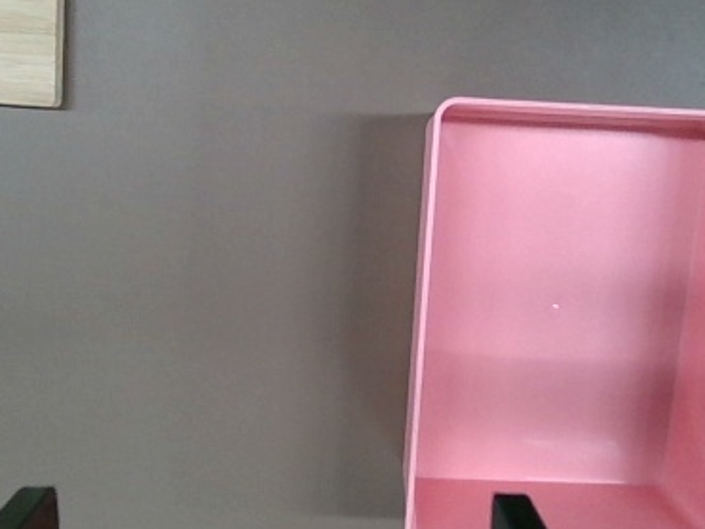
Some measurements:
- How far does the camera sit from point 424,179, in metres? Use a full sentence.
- Seen from the camera, point 424,179 lies at a depth of 0.568 metres.
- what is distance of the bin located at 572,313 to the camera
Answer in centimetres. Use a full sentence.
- The z-distance from the camera to the bin located at 572,313 is 60.2 centimetres.
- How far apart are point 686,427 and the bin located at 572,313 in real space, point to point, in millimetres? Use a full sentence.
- Going straight from point 686,427 to the bin located at 572,313 covers 131 millimetres.
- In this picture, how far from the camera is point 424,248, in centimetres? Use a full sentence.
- In camera coordinates, point 424,248 has a depth of 50.1 centimetres.
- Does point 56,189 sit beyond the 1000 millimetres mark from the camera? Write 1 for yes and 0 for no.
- 0
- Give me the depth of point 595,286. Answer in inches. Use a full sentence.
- From where the picture was taken, point 595,286 is about 23.5 inches away.
